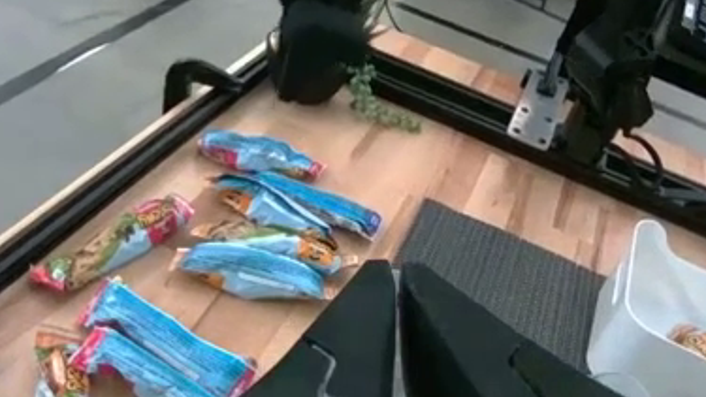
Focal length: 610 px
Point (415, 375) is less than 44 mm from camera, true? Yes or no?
No

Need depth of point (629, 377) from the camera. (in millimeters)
469 mm

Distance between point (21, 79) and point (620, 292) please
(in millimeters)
1986 mm

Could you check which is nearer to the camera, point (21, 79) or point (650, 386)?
Point (650, 386)

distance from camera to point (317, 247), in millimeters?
500 mm

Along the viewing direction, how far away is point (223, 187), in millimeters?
547 mm

